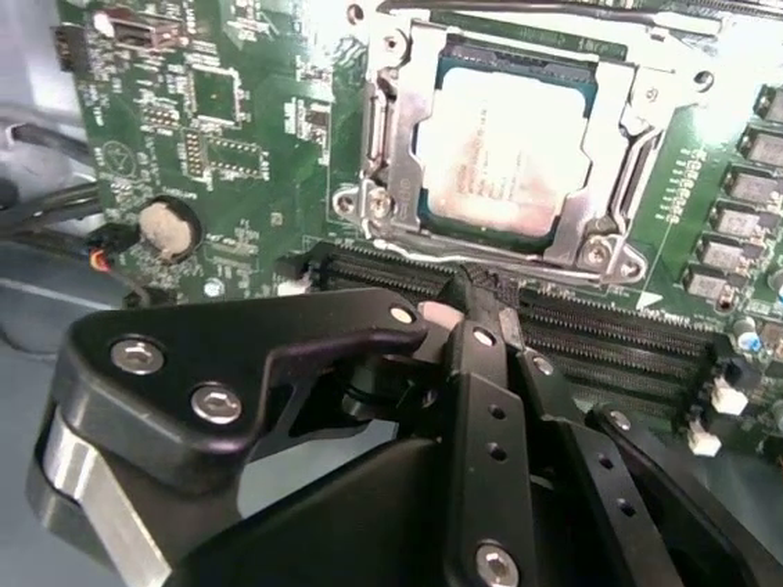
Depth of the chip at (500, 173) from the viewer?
around 15.8 cm
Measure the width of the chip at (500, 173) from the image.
around 4.9 cm
